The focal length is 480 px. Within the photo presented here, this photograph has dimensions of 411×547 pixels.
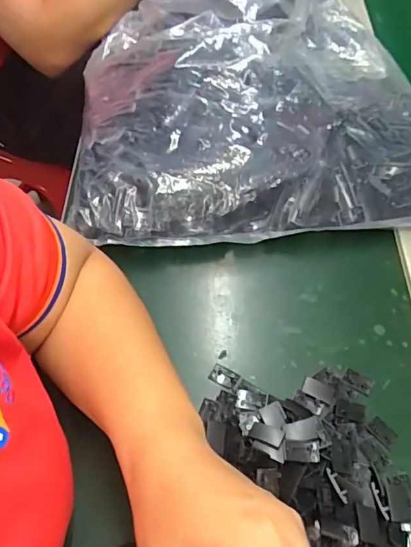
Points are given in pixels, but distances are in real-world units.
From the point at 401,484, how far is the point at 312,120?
13.11 inches

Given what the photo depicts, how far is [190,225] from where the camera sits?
0.467m

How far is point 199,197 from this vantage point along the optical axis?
1.501 feet

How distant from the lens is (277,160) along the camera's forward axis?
0.466 metres

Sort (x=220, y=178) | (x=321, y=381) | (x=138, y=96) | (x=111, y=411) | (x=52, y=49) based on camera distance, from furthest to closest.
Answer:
(x=52, y=49) → (x=138, y=96) → (x=220, y=178) → (x=321, y=381) → (x=111, y=411)

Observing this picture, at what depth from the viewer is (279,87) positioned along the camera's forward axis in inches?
18.89

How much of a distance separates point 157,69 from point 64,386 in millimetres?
340

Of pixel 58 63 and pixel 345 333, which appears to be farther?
pixel 58 63

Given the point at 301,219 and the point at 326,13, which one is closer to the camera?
the point at 301,219

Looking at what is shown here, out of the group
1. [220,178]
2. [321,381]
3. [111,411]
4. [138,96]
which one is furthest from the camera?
[138,96]

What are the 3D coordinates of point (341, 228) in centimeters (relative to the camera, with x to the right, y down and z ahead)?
(13.2, -4.2, 47.6)

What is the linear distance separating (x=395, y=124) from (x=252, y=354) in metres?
0.284

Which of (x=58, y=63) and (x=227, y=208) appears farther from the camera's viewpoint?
(x=58, y=63)

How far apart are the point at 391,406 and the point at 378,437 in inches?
1.25

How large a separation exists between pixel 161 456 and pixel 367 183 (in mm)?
356

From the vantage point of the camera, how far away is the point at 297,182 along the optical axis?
468 mm

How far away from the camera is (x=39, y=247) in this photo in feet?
0.936

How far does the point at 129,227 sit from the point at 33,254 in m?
0.184

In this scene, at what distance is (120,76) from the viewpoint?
21.02 inches

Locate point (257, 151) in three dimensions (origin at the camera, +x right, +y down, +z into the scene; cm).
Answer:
(4.7, -11.2, 46.3)

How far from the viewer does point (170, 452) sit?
222mm

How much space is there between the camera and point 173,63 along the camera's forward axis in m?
0.500

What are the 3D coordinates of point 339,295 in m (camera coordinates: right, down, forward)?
(0.127, 0.022, 0.462)
